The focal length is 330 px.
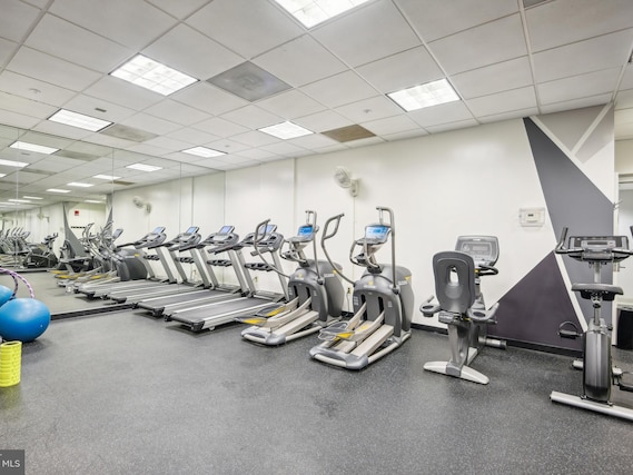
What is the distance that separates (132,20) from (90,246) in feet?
17.6

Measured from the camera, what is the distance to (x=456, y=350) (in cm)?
333

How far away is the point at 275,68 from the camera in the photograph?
3.19 meters

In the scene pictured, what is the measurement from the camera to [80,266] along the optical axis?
282 inches

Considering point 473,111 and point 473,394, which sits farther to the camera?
point 473,111

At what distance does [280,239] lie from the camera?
5.27 meters

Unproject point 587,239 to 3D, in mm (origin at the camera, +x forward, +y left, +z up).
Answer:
(2927, -2341, -19)

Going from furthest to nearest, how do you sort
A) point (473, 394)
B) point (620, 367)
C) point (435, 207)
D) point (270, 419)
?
point (435, 207), point (620, 367), point (473, 394), point (270, 419)

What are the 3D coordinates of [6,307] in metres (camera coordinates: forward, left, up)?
(3.47, 3.43, -0.77)

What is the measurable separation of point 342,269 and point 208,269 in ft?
10.2

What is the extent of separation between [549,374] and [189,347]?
3920mm

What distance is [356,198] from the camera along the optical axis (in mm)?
5850

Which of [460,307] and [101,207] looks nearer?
[460,307]

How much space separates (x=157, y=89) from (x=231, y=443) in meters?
3.60

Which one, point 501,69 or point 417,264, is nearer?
point 501,69

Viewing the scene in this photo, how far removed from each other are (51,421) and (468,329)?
3.66 meters

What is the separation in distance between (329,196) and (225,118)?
7.91ft

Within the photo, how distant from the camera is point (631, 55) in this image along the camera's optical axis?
294cm

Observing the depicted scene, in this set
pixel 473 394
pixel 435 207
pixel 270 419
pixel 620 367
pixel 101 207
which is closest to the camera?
pixel 270 419

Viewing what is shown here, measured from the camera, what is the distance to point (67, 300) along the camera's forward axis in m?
5.64

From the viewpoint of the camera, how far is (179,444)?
203 centimetres

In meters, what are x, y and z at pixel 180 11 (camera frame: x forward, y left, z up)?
(2.38, 1.01, 1.67)

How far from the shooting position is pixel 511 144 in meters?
4.50
